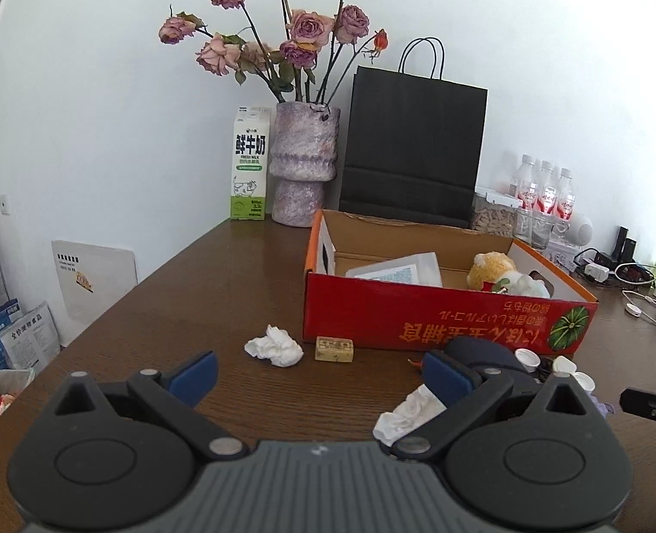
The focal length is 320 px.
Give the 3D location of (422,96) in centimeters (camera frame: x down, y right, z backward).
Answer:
(-31.6, 17.6, -51.8)

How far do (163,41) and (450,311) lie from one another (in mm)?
627

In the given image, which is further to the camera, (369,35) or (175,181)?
(175,181)

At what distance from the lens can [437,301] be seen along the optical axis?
0.853 ft

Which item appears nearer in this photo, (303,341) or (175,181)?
(303,341)

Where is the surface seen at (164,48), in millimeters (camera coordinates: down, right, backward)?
(-555, -407, -594)

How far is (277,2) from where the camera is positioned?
1.783ft

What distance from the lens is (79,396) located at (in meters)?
0.067

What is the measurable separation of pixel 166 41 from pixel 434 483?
0.669 meters

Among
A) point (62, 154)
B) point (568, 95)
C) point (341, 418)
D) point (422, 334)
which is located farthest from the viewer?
point (62, 154)

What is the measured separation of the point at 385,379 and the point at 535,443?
20.7 cm

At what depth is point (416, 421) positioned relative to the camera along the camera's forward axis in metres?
0.188

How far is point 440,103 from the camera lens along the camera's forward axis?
51.5cm

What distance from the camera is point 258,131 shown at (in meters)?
0.580

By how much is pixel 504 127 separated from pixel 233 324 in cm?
69.5

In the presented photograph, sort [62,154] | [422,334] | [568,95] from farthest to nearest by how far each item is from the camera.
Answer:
[62,154]
[568,95]
[422,334]

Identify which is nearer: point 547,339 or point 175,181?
point 547,339

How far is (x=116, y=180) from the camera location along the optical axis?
73.6 centimetres

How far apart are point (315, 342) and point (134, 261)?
0.779 meters

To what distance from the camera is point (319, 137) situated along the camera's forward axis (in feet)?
1.818

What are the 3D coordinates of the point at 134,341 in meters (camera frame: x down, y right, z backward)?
(0.069, -0.178, -0.251)

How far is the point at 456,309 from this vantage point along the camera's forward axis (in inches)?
10.38

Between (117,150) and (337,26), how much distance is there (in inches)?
25.99
